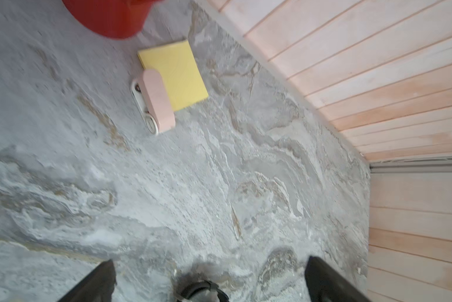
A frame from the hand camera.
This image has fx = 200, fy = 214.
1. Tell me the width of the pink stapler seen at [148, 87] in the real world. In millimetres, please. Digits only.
39
